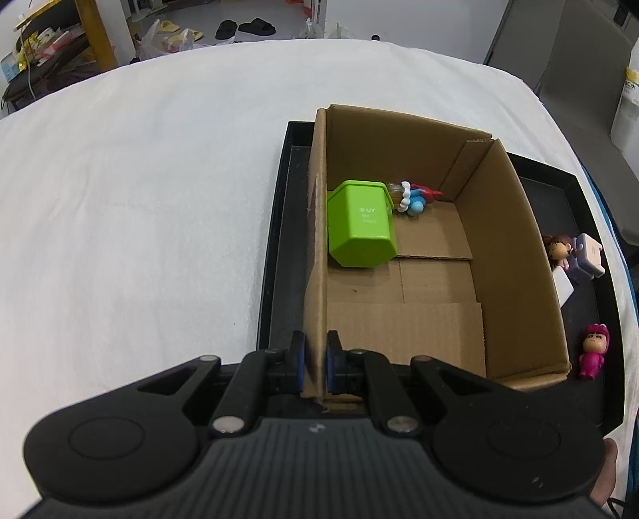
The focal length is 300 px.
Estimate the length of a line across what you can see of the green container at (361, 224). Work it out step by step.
Real span ≈ 6.7 cm
Opposite edges: (360, 181), (362, 268)
Apparent span = sqrt((362 - 360)^2 + (268 - 181)^2) = 87 px
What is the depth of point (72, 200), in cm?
28.9
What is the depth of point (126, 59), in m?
1.119
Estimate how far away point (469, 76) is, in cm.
43.8
